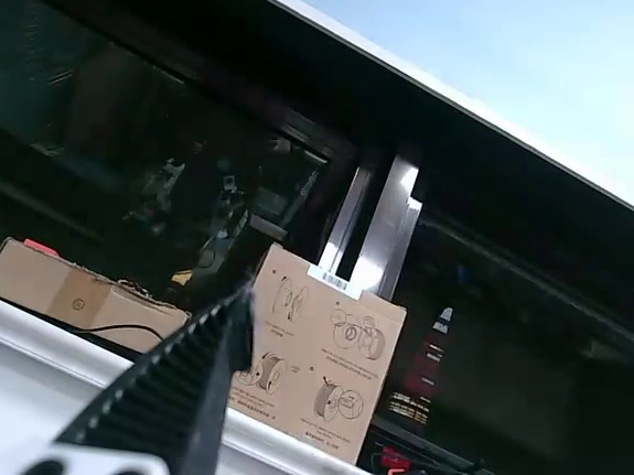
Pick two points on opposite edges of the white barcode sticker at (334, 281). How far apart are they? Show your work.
Physical span ≈ 7.2 cm
Opposite edges: (309, 268), (359, 295)
Span in the image = √((359 − 309)² + (295 − 268)²) = 57 px
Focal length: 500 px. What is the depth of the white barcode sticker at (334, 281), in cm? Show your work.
Distance = focal length × physical span ÷ span in the image = 500 × 7.2 ÷ 57 = 63.2 cm
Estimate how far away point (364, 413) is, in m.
0.563
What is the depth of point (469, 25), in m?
0.772
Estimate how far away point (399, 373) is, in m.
0.766
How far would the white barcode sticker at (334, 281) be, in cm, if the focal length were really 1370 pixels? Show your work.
Distance = focal length × physical span ÷ span in the image = 1370 × 7.2 ÷ 57 = 173.1 cm
